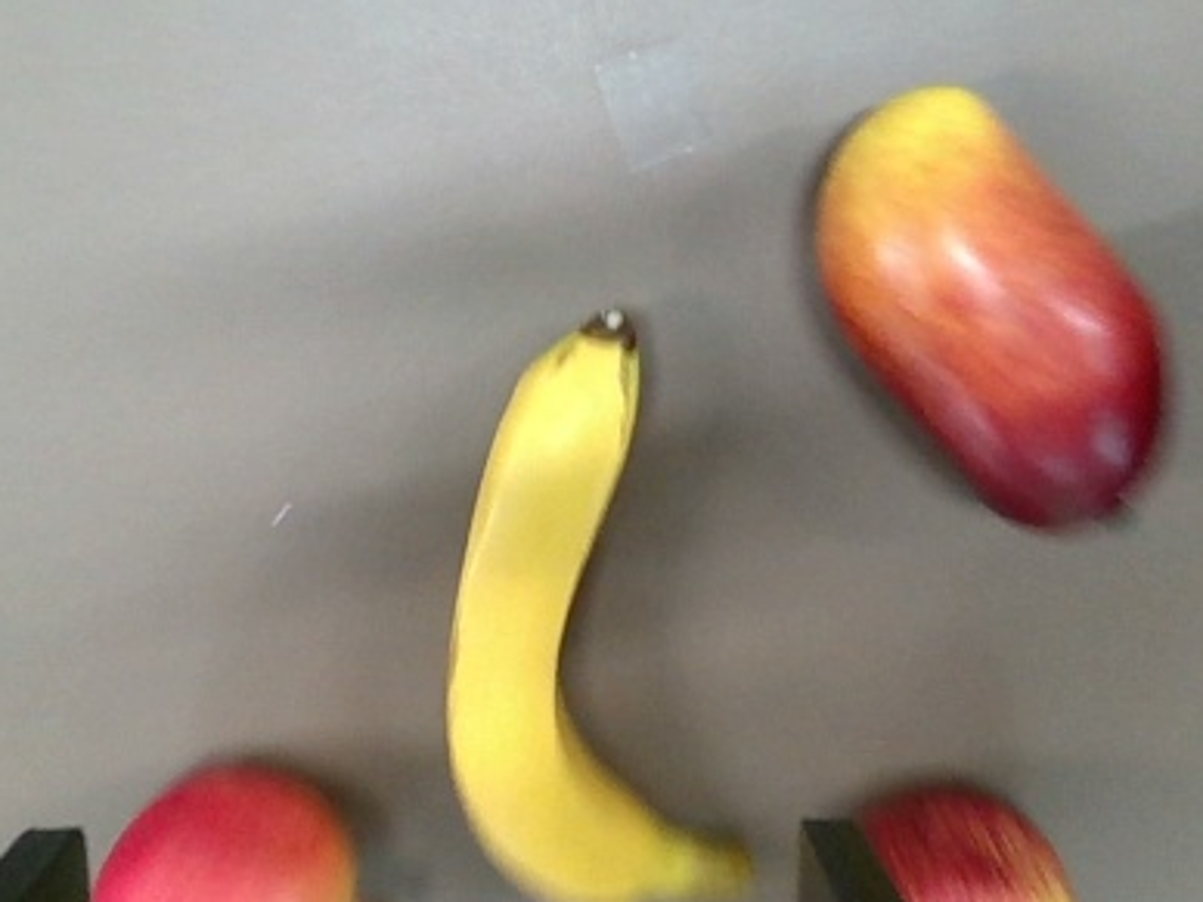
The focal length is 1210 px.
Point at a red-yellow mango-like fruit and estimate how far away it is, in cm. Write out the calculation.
Pixel: (984, 299)
Edge pixels: (844, 138), (1138, 478)
Apparent size = sqrt((1138 - 844)^2 + (478 - 138)^2) = 449 px
Actual size: about 11.0 cm
Depth = focal length * actual size / apparent size = 1210 * 11.0 / 449 = 29.6 cm
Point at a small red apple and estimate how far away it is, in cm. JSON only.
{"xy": [224, 897], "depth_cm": 33.1}
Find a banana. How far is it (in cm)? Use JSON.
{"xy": [562, 826], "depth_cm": 34.7}
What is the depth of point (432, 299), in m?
0.340
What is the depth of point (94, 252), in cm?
34.1
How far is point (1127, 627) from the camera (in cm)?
35.6
